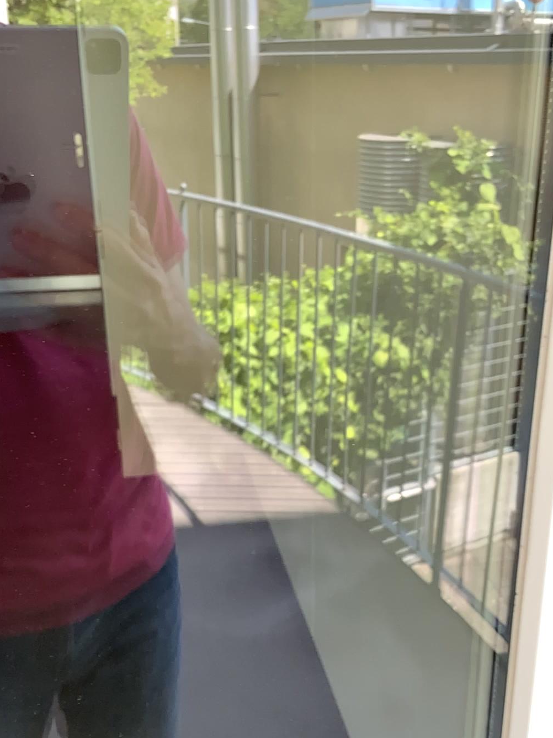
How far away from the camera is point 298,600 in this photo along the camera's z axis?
93.3 inches

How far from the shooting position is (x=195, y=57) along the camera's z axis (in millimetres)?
3241

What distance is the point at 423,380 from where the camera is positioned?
4.69ft

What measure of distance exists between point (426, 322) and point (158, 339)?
1.97 feet

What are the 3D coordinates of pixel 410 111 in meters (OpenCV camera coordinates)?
(0.21, -0.40, 1.41)

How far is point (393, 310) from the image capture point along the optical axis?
1.56 metres

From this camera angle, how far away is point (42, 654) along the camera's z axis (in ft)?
3.46

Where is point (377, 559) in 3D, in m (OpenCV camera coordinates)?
(0.20, 0.38, 1.76)

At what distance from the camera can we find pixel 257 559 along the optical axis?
9.67 ft

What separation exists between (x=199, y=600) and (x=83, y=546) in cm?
181

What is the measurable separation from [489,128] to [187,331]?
456 millimetres

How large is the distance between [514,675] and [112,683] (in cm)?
80

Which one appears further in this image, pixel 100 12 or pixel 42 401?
pixel 42 401

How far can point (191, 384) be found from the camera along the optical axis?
3.31 ft

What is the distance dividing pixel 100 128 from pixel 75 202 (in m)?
0.11

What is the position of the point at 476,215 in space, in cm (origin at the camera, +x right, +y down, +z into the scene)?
(24, -19, 108)

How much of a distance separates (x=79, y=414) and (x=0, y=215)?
31 centimetres

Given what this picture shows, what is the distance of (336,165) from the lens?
178cm

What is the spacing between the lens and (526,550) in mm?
420
